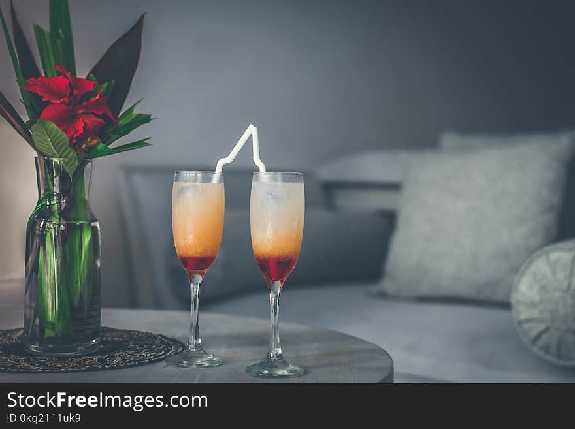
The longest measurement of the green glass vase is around 21 centimetres.
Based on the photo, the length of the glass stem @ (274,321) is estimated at 8 centimetres.
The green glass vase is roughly 8 centimetres across.
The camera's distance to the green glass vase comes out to 110 centimetres.
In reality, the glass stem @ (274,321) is 1 centimetre wide.
